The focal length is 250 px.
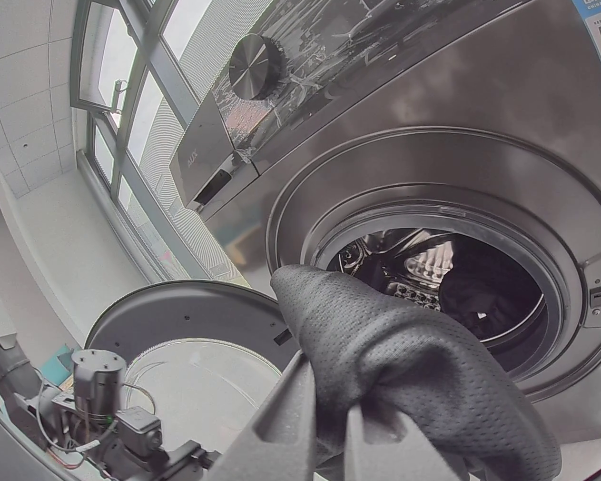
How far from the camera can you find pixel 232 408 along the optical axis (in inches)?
12.96

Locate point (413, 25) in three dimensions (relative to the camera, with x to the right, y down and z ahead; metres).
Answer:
(0.068, -0.134, 0.110)

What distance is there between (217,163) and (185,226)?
91.51 inches

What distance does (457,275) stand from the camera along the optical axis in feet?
1.292

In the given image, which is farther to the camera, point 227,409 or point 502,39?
point 227,409

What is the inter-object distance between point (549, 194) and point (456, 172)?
7.4 cm

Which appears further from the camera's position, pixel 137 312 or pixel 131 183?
pixel 131 183

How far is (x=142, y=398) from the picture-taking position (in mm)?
328

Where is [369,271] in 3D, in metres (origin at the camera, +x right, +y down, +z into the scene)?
(0.171, 0.078, 0.602)

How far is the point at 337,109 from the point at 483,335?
0.408 meters

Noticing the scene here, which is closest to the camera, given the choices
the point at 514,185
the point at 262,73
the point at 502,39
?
the point at 502,39

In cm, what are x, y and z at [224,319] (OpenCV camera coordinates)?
(-11.2, 11.7, 35.3)

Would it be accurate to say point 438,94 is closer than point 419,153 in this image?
Yes

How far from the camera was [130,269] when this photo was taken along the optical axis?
3267 millimetres

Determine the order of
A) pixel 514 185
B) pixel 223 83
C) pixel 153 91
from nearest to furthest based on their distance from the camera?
pixel 514 185 → pixel 223 83 → pixel 153 91

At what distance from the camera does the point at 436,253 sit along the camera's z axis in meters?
0.523

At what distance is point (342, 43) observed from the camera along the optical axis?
137 mm

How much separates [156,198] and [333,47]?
2771 millimetres

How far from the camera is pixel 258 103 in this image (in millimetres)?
208

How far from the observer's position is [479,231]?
17.1 cm

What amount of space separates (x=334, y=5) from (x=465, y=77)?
0.104 metres

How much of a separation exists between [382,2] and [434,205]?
0.516 ft

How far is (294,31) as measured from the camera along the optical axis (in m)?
0.155
